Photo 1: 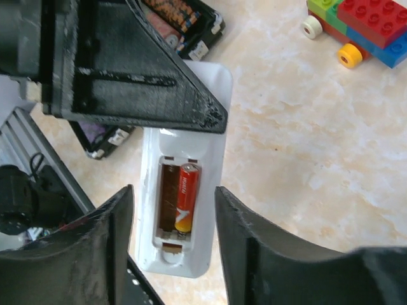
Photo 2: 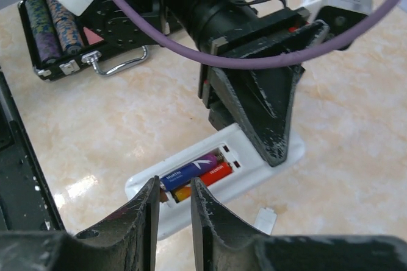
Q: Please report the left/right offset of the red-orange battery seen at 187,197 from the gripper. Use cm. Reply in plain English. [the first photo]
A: Should be 0.8 cm right.
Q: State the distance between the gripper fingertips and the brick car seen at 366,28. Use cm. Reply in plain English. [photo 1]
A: Looks like 27.1 cm.
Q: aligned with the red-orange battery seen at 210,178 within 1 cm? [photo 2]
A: no
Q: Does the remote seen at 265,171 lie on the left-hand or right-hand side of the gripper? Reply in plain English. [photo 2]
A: Right for the remote seen at 265,171.
